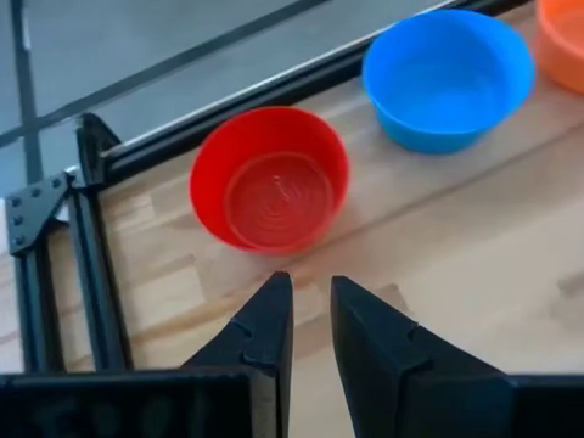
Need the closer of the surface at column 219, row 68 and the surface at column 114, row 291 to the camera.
the surface at column 114, row 291

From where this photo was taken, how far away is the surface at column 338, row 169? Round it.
0.30 meters

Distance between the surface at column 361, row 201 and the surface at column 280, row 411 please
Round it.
0.26 meters

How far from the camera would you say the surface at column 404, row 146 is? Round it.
0.33 meters

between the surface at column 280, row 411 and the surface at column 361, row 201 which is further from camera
the surface at column 361, row 201

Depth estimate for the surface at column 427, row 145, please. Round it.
0.31 meters

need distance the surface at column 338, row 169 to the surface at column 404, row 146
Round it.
0.07 meters

